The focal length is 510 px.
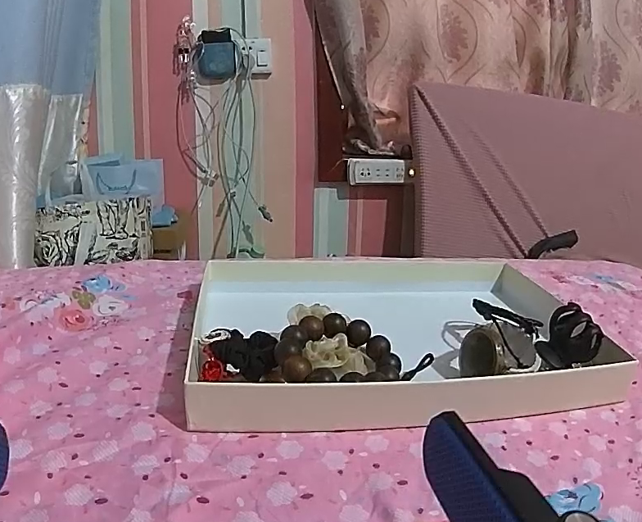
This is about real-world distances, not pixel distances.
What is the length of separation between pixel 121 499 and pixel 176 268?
0.372 m

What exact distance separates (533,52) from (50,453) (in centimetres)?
144.6

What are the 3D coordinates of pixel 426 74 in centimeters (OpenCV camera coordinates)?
(28.3, -46.7, 121.6)

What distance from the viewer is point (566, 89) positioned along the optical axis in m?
1.322

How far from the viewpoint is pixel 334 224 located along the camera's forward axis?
1.289m

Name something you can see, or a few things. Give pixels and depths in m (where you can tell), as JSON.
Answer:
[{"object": "dark wooden bead bracelet", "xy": [332, 348]}, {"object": "watch", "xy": [488, 348], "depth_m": 0.339}]

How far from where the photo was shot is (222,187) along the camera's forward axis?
47.58 inches

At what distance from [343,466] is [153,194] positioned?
3.165 ft

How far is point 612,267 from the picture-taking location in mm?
676

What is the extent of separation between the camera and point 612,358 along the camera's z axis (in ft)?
1.151

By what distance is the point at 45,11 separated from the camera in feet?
1.924

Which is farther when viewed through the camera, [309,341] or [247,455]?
[309,341]

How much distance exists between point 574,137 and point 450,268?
3.321 ft

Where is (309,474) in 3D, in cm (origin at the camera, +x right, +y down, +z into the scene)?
(-0.2, 11.2, 25.2)

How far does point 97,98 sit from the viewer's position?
1.096 m

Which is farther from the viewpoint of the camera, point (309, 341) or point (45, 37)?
point (45, 37)

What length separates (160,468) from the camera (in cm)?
24.4

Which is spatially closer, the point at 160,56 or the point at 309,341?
the point at 309,341
